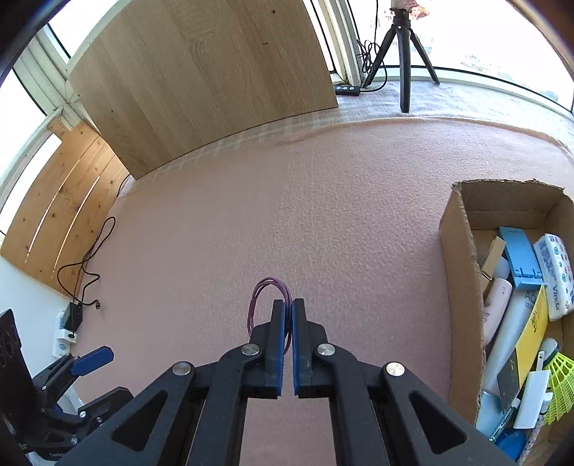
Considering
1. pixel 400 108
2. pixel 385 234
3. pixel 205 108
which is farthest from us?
pixel 205 108

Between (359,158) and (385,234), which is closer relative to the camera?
(385,234)

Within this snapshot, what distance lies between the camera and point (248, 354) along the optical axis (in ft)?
0.247

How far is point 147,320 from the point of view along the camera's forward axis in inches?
9.59

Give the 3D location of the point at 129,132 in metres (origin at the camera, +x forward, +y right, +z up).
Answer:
(0.373, -0.380, 0.279)

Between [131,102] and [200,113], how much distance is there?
0.183m

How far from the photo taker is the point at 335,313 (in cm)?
17.7

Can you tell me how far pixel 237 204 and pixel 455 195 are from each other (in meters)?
0.245

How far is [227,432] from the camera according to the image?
0.133 feet

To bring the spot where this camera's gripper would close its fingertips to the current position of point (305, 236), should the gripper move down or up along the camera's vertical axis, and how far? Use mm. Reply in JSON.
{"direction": "up", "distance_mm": 49}

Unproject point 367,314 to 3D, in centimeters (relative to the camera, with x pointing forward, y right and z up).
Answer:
(16.7, 6.5, -5.4)

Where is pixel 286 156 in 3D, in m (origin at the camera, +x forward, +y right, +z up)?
(0.296, -0.003, 0.132)

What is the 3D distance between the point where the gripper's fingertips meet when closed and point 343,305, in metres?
0.068

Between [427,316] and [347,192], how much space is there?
150 mm

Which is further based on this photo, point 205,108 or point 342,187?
point 205,108

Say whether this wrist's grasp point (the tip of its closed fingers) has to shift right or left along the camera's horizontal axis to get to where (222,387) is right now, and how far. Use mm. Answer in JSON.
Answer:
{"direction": "left", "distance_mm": 22}

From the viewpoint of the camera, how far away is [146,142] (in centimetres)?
40.0

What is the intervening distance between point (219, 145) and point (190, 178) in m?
0.092

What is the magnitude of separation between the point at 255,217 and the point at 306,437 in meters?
0.236

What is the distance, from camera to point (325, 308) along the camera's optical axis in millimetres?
182

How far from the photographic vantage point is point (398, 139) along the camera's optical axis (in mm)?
244

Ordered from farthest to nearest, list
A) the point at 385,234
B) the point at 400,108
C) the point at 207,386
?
the point at 400,108 → the point at 385,234 → the point at 207,386

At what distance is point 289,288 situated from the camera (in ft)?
0.665

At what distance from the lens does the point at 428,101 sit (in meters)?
0.270

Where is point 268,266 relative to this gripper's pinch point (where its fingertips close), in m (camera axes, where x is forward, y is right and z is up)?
(0.091, -0.021, 0.019)

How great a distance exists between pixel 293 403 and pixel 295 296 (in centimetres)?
9.7
